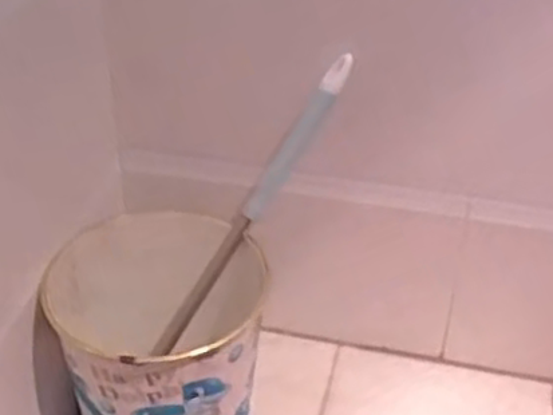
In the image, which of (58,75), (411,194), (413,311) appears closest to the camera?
(58,75)

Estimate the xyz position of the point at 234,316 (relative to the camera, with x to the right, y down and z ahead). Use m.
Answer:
(-0.053, 0.141, 1.129)

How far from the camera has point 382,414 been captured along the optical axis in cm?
122.9

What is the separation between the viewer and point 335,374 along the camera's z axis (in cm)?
128.2

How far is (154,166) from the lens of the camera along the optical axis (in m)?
1.190

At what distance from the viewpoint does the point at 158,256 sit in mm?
1121

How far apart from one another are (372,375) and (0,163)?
610mm

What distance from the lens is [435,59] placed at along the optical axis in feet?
3.322

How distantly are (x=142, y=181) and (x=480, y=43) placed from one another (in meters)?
0.487

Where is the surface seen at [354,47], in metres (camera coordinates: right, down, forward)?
(0.091, -0.187, 1.018)

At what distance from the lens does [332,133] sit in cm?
104.9

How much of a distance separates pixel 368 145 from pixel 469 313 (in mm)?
333

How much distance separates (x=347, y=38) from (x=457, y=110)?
0.156 meters

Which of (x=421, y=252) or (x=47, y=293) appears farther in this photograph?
(x=421, y=252)

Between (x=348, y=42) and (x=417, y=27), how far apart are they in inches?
3.17

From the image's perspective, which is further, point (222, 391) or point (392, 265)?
point (392, 265)

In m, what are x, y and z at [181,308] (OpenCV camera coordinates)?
(-0.119, 0.127, 1.101)

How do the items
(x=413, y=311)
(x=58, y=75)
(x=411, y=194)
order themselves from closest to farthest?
(x=58, y=75) < (x=411, y=194) < (x=413, y=311)

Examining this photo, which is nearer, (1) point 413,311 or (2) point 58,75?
(2) point 58,75

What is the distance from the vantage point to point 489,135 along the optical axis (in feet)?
3.479

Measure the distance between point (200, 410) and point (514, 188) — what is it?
0.482 m

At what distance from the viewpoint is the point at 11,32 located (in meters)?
0.913

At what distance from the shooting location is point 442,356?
1298 mm
